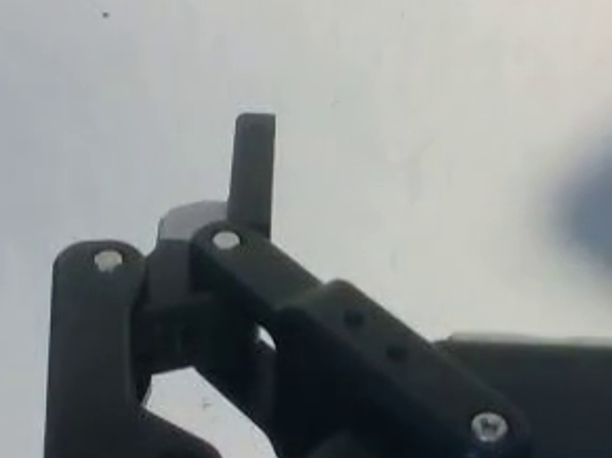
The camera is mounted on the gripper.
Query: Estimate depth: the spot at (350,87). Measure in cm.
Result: 51.7 centimetres
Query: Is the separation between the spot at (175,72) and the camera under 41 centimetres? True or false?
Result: false
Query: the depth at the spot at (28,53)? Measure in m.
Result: 0.506 metres
